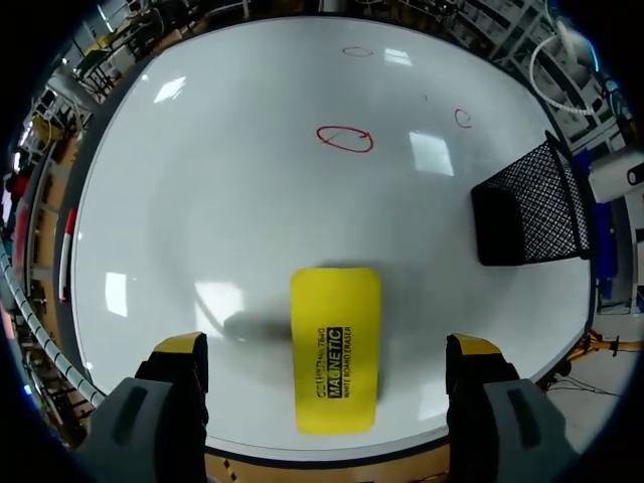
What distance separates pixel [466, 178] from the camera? 15.7 centimeters
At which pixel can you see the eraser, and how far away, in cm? [336, 346], 10.5 centimeters
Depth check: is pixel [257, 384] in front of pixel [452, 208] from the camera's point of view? yes
